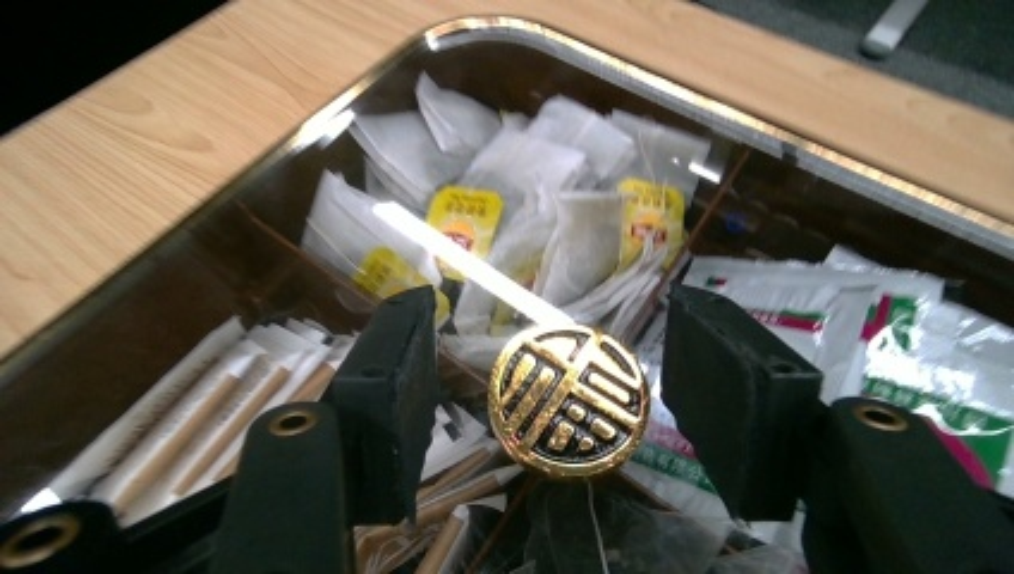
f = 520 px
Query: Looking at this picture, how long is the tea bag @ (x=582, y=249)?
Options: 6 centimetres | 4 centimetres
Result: 4 centimetres
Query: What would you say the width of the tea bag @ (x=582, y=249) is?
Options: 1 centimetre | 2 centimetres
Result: 2 centimetres
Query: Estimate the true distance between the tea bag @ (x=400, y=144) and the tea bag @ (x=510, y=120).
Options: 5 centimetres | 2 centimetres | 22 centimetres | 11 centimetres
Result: 5 centimetres
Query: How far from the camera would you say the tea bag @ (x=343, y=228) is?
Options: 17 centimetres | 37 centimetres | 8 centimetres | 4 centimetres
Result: 17 centimetres
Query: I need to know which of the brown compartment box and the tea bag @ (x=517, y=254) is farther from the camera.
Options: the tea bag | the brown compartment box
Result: the brown compartment box
